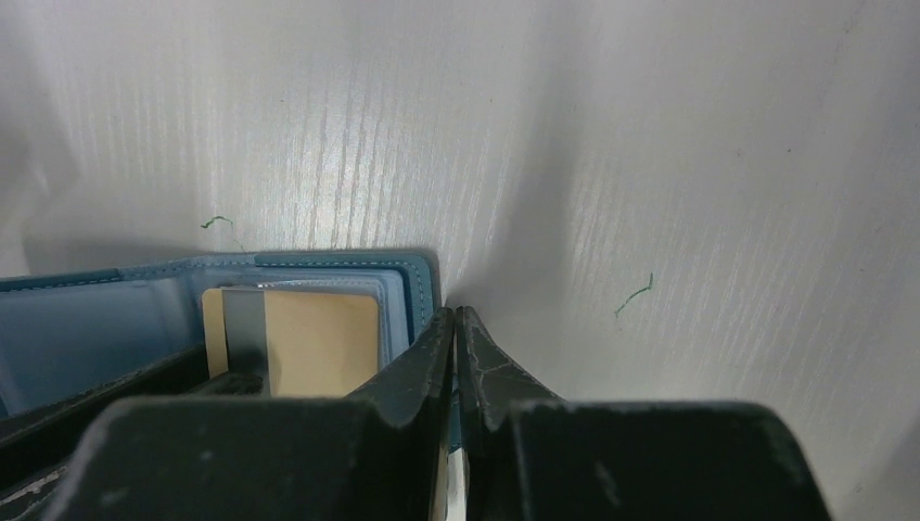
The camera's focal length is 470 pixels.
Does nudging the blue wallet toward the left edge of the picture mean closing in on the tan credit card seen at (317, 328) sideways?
No
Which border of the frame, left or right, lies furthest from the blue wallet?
Right
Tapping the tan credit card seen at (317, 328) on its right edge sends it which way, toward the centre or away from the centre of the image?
Away from the centre
